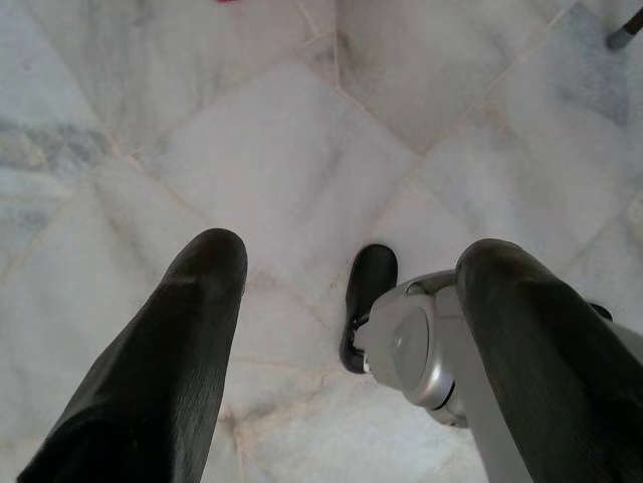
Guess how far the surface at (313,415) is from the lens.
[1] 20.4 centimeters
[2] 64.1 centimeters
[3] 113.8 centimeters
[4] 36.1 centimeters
[2]
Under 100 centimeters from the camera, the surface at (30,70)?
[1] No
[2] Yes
[2]
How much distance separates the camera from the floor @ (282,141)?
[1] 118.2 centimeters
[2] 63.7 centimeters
[2]
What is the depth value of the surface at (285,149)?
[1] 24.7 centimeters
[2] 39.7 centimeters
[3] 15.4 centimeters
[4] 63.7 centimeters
[4]
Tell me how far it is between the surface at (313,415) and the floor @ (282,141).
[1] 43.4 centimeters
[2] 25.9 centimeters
[1]
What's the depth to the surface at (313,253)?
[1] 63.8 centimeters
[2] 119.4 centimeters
[1]
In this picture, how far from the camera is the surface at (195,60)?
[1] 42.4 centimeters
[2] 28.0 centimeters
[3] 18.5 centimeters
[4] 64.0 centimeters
[4]
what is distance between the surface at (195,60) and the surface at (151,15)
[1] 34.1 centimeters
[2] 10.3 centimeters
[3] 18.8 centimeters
[2]
